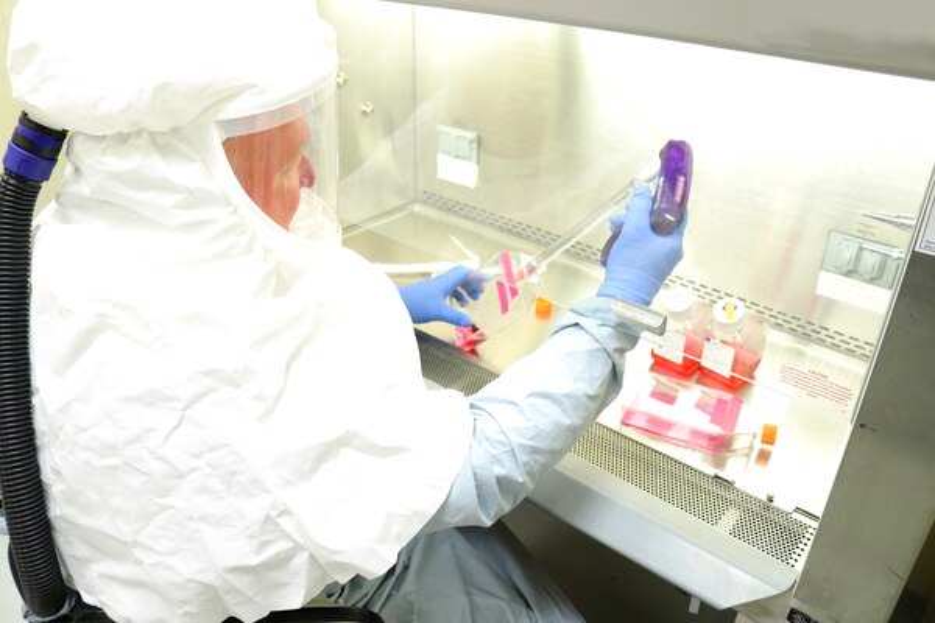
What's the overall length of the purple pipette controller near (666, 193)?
Approximately 0.20 meters
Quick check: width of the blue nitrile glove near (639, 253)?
Approximately 0.09 meters
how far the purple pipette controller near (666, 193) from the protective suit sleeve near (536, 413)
Approximately 0.37 meters
